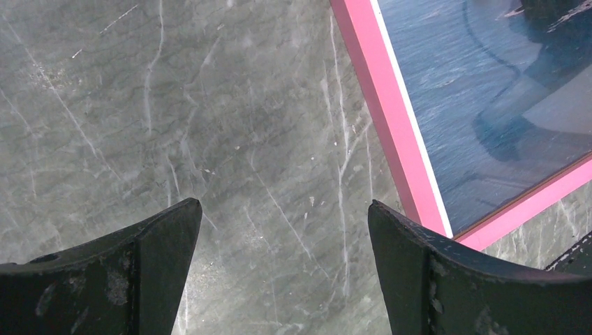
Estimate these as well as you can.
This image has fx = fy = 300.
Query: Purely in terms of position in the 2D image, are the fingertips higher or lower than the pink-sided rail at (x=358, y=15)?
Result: lower
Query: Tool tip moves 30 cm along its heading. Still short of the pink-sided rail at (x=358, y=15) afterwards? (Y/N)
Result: N
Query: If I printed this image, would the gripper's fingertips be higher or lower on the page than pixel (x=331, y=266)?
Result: higher
